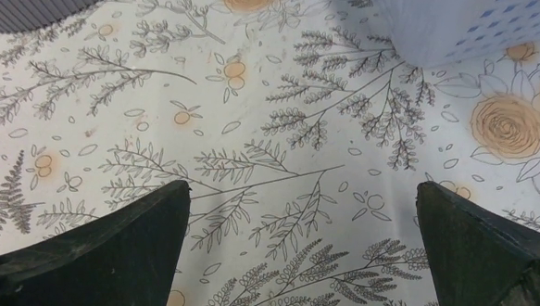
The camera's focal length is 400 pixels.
[INFO] farther from lens, the spot at pixel 35,220 or the spot at pixel 435,217: the spot at pixel 35,220
[INFO] dist the spot at pixel 474,304 to the spot at pixel 109,225: 9 centimetres
[INFO] the spot at pixel 444,193 camera distance: 12 centimetres
[INFO] nearer item, the spot at pixel 244,288 vs the spot at pixel 249,4: the spot at pixel 244,288
[INFO] sensor-to-spot at pixel 109,225 distance: 10 centimetres
[INFO] viewer distance to the spot at pixel 474,304: 10 centimetres
